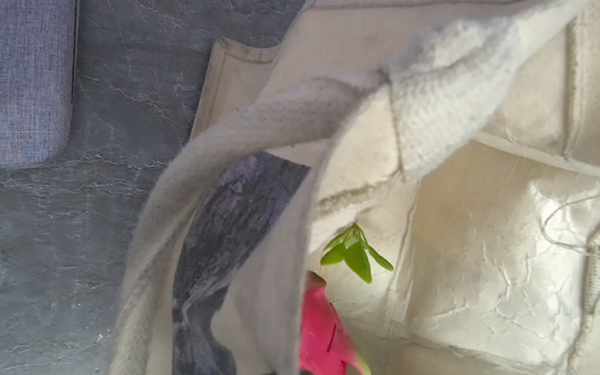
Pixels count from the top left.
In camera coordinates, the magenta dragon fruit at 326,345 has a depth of twenty-one centimetres.
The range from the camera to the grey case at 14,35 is twenty-three centimetres.
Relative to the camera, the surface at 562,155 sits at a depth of sixteen centimetres.
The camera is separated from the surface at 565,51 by fourteen centimetres.
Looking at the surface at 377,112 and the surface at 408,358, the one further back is the surface at 408,358.
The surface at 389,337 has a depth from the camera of thirty-three centimetres.
